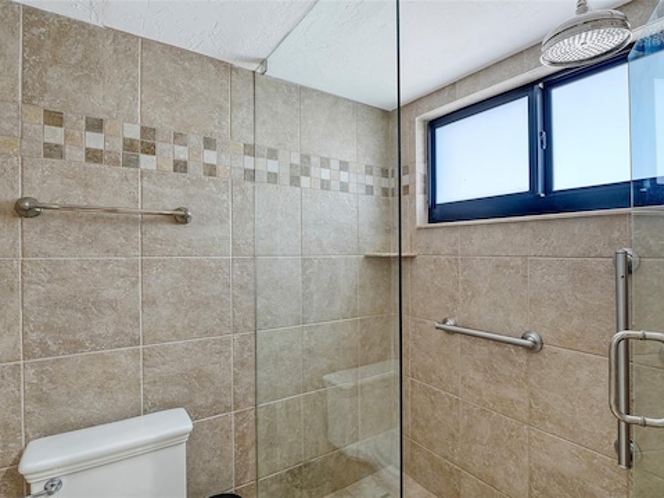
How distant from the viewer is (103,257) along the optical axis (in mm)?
1296

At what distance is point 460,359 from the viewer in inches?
65.9

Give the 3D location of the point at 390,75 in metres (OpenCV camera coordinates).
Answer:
(0.15, -0.44, 0.94)

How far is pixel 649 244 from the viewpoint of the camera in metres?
0.96

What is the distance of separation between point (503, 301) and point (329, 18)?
123cm

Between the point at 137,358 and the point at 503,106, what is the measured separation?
1.83m

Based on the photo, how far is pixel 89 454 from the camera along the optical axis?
3.69ft

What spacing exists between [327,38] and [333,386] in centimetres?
110

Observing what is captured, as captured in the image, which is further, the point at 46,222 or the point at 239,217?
the point at 239,217

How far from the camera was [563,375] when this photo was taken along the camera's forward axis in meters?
1.27

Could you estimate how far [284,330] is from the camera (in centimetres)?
140

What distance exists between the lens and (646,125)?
93 centimetres

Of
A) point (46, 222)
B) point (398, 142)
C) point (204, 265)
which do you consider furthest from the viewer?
point (204, 265)

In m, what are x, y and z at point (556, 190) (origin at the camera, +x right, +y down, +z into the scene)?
(0.92, -0.24, 1.44)

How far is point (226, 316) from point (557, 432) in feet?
4.32

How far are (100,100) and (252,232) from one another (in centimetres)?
66

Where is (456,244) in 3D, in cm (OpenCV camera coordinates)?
(59, -2, 170)

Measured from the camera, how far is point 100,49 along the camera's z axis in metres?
1.30

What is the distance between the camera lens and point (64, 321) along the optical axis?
1244mm

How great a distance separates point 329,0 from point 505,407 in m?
1.62

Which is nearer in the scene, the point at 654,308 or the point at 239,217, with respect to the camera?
the point at 654,308

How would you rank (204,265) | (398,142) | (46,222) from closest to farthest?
1. (398,142)
2. (46,222)
3. (204,265)
